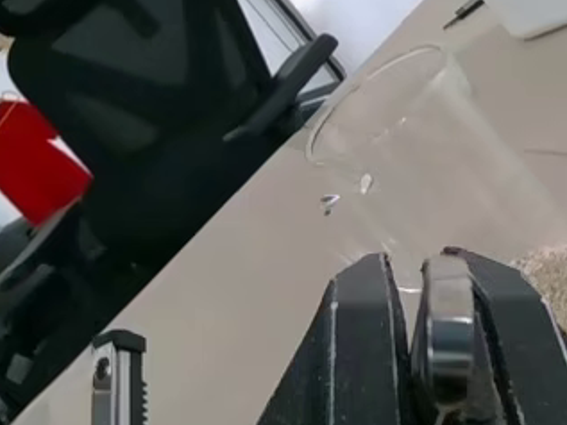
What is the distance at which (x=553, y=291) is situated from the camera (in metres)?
0.270

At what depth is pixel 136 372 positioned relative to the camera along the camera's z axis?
204 millimetres

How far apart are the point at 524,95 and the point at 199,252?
331mm

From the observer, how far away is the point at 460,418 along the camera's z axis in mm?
63

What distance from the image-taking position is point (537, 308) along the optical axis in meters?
0.074

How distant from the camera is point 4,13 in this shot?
1172 millimetres

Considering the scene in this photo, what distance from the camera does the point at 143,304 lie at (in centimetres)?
65.7

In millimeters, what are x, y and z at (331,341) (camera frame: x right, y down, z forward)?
(5, 13, 71)

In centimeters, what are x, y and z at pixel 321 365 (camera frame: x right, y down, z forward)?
(0.4, 1.5, 7.0)

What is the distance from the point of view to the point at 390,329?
0.073 metres

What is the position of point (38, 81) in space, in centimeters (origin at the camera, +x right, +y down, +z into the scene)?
(-41.1, -22.2, 124.0)

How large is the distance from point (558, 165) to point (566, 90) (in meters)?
0.073

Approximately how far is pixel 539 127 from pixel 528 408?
37.1 cm

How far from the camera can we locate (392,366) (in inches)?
2.67

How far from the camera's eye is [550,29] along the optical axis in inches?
18.52
